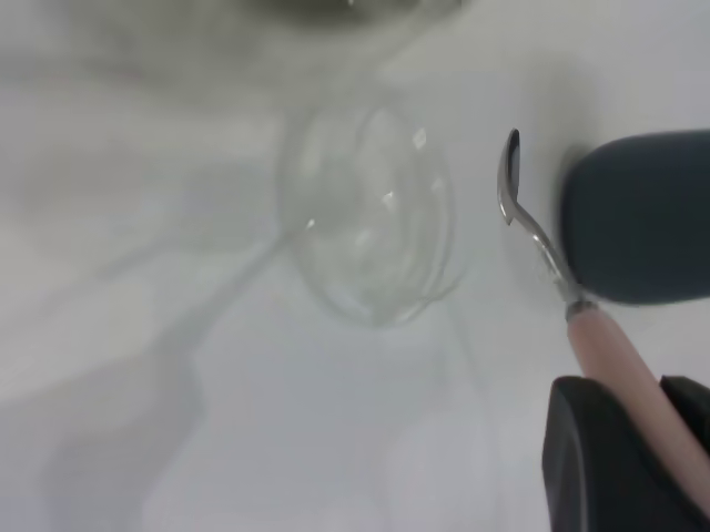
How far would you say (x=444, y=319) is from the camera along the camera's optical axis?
0.954 feet

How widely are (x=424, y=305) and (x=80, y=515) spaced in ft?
0.499

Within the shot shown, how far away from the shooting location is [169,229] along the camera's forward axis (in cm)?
19.5

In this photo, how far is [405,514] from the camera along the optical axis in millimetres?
267

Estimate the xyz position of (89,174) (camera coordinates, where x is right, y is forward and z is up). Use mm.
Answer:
(-71, 179, 26)

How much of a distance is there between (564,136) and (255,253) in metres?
0.232

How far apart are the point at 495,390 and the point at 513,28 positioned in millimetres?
182

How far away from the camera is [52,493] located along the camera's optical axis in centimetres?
17.0

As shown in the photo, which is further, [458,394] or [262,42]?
[458,394]

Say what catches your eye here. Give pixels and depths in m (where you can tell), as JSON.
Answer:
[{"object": "cup lid", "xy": [372, 223], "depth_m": 0.259}, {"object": "empty spoon bowl", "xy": [510, 178]}, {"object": "pink handle", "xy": [615, 356]}]

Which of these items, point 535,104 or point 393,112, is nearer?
point 393,112

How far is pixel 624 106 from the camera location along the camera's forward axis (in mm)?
453

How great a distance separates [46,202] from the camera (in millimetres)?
170

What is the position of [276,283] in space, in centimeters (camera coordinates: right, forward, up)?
(-2.8, 22.4, -0.3)

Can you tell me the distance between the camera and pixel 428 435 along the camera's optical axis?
0.919ft

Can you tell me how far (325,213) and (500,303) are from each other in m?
0.121

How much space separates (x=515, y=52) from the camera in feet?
1.135

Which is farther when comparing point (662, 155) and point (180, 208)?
point (662, 155)
